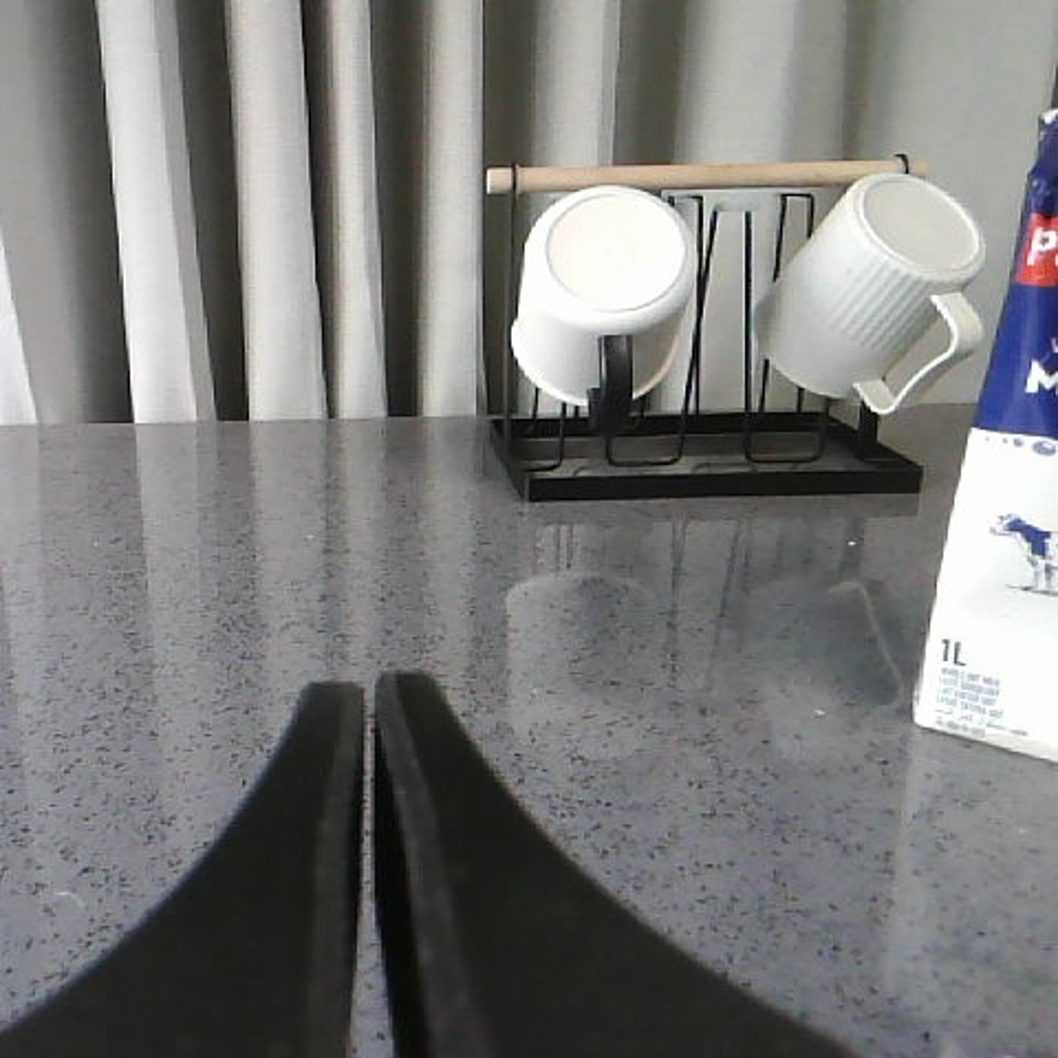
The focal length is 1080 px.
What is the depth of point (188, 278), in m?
0.756
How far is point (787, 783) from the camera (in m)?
0.350
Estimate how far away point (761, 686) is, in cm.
41.0
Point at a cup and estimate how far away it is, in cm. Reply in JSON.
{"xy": [895, 252], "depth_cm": 54.2}
